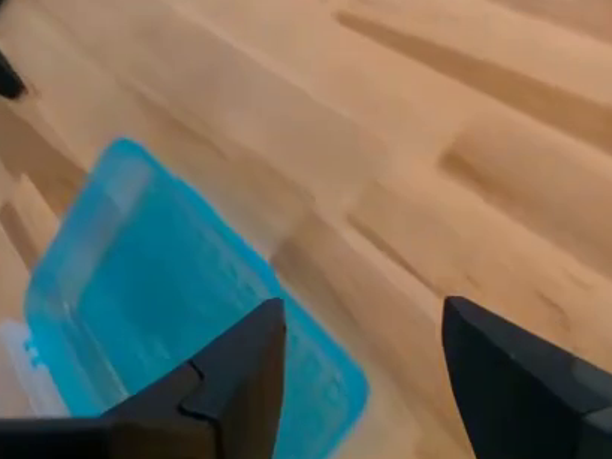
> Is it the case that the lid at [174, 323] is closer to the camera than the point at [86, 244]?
Yep
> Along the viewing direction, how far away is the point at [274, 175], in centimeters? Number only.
28.3
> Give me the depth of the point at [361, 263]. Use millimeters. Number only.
241
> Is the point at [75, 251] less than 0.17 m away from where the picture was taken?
Nope
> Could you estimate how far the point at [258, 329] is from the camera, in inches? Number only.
3.4
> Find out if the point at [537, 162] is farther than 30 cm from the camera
Nope
